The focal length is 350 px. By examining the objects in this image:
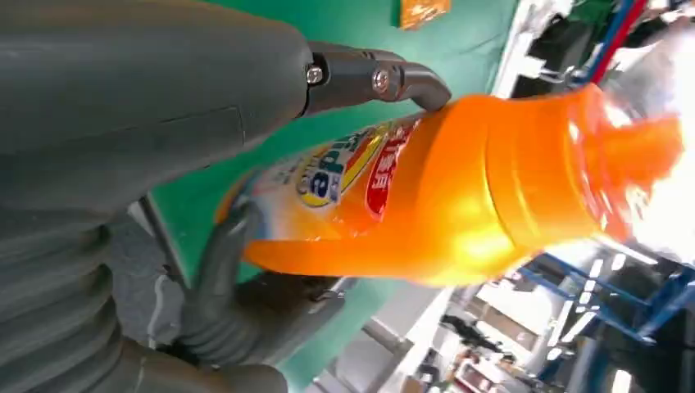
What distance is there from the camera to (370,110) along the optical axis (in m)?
0.472

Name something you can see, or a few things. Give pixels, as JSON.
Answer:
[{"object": "bottle", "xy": [458, 197]}]
